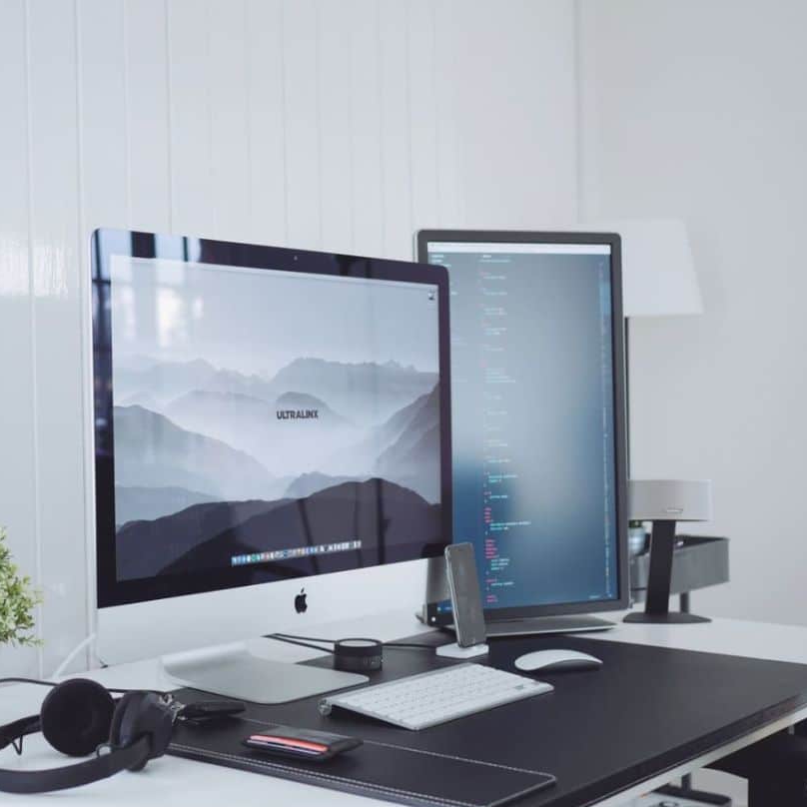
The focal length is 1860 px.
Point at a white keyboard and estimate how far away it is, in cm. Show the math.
Pixel: (437, 696)
Edge pixels: (320, 708), (549, 684)
Size in the image = sqrt((549 - 320)^2 + (708 - 684)^2) = 230 px
Physical size ≈ 25.5 cm
Depth = focal length * physical size / size in the image = 1860 * 25.5 / 230 = 206.2 cm
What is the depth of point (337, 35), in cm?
310.8
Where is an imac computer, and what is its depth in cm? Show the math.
Pixel: (261, 448)
Edge pixels: (236, 696), (279, 251)
Size in the image = sqrt((279 - 236)^2 + (696 - 251)^2) = 447 px
Physical size ≈ 52.4 cm
Depth = focal length * physical size / size in the image = 1860 * 52.4 / 447 = 218.0 cm
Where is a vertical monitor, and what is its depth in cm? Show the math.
Pixel: (537, 418)
Edge pixels: (523, 235), (552, 612)
Size in the image = sqrt((552 - 523)^2 + (612 - 235)^2) = 378 px
Physical size ≈ 53.1 cm
Depth = focal length * physical size / size in the image = 1860 * 53.1 / 378 = 261.3 cm
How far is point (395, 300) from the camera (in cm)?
236.0
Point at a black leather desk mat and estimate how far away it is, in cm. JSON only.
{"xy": [573, 720], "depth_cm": 198.0}
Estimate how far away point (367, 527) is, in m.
2.313
